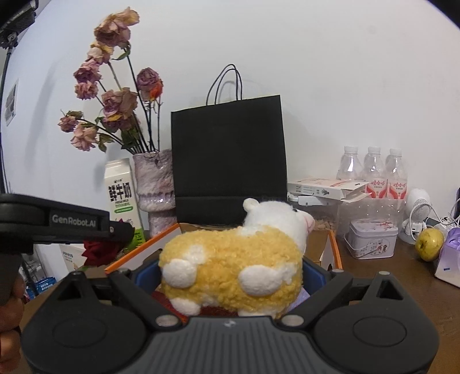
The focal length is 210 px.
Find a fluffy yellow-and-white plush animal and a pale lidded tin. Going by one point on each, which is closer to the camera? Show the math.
Fluffy yellow-and-white plush animal: at (232, 267), depth ≈ 10.4 cm
Pale lidded tin: at (372, 241), depth ≈ 35.9 cm
Compare the depths: 10.4 < 35.9
Closer: fluffy yellow-and-white plush animal
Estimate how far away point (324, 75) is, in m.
0.413
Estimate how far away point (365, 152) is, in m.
0.436
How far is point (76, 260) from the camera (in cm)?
92.0
